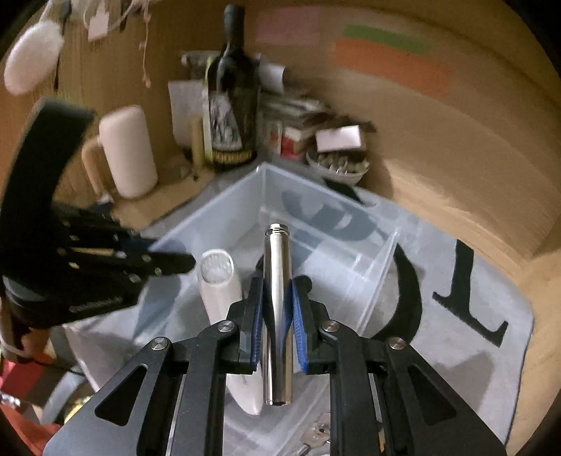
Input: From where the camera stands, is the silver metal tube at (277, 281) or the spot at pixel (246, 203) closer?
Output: The silver metal tube at (277, 281).
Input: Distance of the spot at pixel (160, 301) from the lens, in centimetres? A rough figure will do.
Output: Approximately 19 cm.
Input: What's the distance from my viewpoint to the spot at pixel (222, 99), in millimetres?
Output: 241 mm, roughly.
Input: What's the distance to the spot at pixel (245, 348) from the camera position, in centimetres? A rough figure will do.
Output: It's roughly 7 cm from the lens.
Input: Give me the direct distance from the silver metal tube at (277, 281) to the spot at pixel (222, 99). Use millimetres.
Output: I'd say 249 mm.
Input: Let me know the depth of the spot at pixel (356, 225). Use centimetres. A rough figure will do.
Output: 21 cm.
